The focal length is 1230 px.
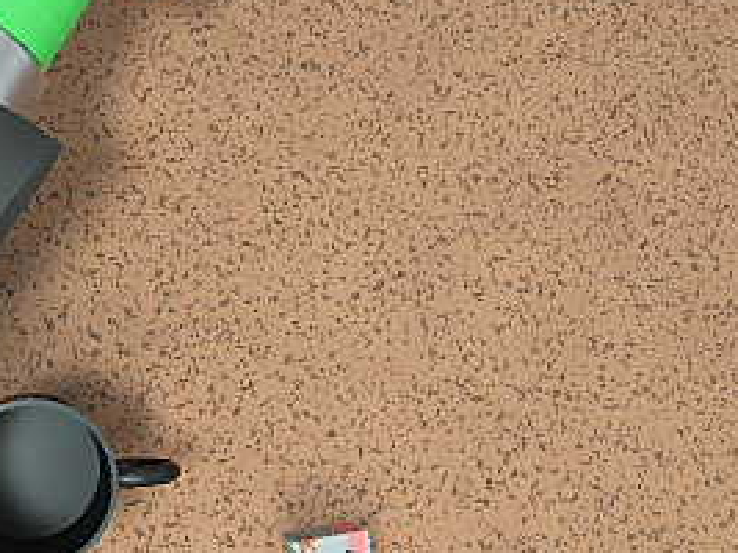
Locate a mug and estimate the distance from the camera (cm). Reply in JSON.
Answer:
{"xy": [37, 485], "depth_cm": 67.8}

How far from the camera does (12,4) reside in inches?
20.66

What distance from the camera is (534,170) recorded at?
77.9 centimetres

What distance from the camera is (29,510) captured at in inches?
26.60

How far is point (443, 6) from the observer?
770mm

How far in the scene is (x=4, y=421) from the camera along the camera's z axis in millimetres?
675

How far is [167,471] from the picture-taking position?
621 mm
